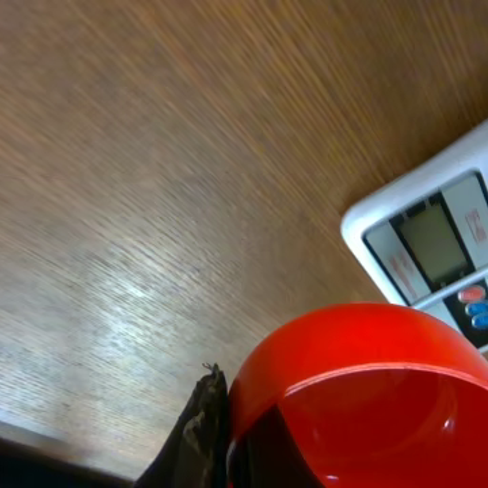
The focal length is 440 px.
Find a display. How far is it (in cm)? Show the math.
Position in the image: (426, 229)
Edges: (414, 255), (453, 233)
Apparent size = √((453 − 414)² + (255 − 233)²) = 45 px
Real size ≈ 2.0 cm
Depth = focal length × real size ÷ apparent size = 440 × 2.0 ÷ 45 = 19.6 cm
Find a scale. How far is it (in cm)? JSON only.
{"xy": [465, 237], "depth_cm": 20.9}
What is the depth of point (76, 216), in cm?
17.6
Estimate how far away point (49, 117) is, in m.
0.152
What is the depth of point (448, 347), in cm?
7.9
